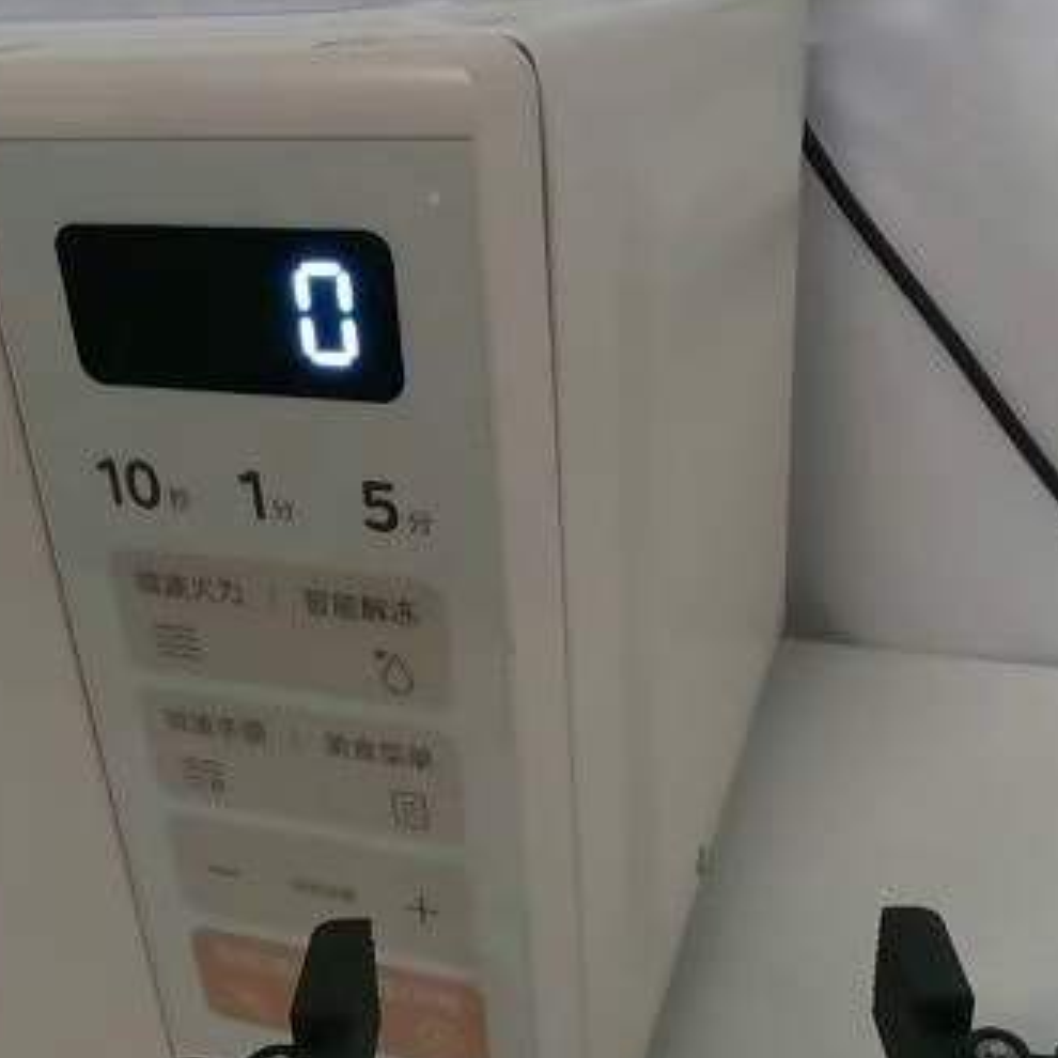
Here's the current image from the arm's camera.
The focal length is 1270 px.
The true width of the display at (200, 309) is 0.9 in.
